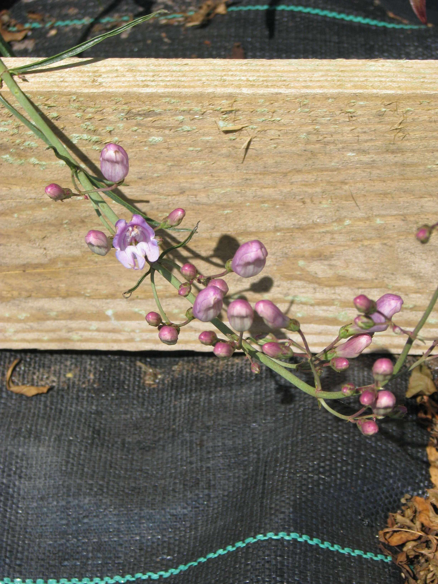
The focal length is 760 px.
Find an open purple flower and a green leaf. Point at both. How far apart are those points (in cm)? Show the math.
Open purple flower: at (135, 243), depth ≈ 36.1 cm
Green leaf: at (83, 46), depth ≈ 35.8 cm
Difference in the image plane ≈ 9.5 cm
Depth difference = 36.1 − 35.8 = 0.3 cm
Distance = √(difference in the image plane² + depth difference²) = √(9.5² + 0.3²) = 9.5 cm
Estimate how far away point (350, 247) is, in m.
0.422
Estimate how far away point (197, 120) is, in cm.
36.7
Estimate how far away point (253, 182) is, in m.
0.393
